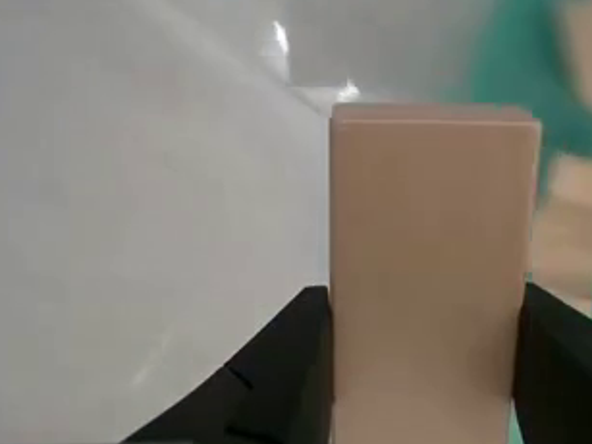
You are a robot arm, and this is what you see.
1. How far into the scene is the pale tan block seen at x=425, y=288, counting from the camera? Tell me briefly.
95 mm or so.
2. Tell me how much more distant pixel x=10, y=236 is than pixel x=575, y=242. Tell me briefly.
73 mm more distance.
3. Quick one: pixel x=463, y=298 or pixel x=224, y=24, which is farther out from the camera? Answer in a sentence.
Pixel x=224, y=24 is further away.
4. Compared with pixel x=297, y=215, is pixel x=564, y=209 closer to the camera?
yes
